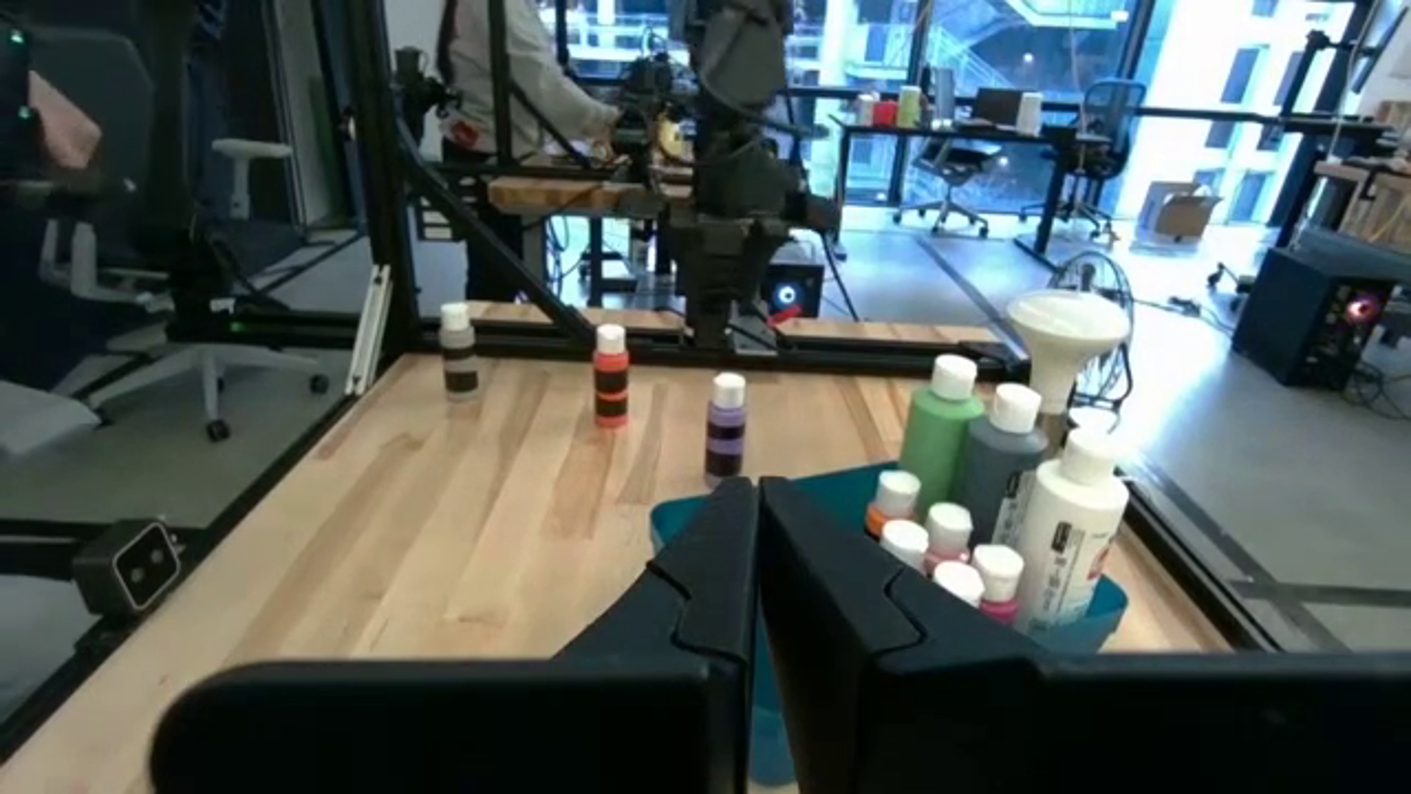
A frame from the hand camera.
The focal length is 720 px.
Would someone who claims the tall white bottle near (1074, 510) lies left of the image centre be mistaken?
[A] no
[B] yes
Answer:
[B] yes
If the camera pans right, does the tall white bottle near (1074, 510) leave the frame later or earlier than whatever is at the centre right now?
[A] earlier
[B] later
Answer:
[B] later
